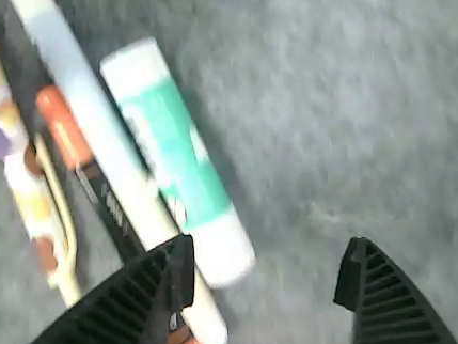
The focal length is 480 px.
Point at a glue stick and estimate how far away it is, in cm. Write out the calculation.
Location: (136, 74)
Edge pixels: (124, 48), (238, 279)
Span in pixels = sqrt((238 - 124)**2 + (279 - 48)**2) = 258 px
Real span ~ 8.9 cm
Depth = focal length * real span / span in pixels = 480 * 8.9 / 258 = 16.6 cm
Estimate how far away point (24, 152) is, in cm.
16.7
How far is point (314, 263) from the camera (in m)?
0.191
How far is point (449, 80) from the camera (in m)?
0.187
